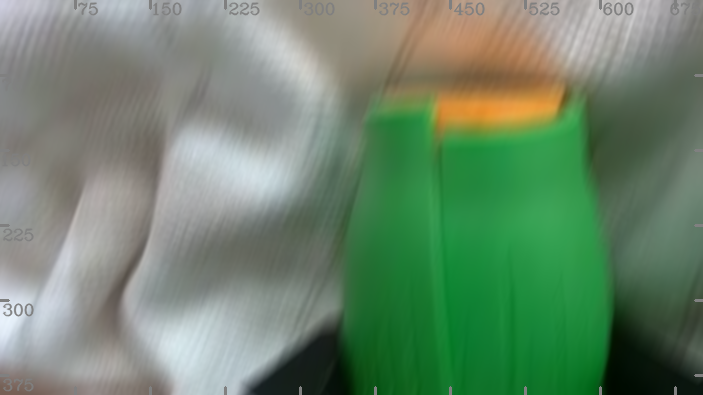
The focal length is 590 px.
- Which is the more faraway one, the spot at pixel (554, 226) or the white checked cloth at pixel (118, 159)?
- the white checked cloth at pixel (118, 159)
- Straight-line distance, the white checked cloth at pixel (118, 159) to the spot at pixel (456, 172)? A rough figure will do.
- 68 millimetres
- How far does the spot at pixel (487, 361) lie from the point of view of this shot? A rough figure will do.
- 76 millimetres
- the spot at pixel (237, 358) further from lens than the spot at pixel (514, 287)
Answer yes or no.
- yes
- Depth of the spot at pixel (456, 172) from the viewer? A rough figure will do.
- 75 millimetres
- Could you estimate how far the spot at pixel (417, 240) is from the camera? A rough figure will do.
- 77 millimetres
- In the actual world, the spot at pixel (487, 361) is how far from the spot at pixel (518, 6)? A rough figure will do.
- 49 millimetres
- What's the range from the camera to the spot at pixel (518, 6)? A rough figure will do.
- 82 millimetres
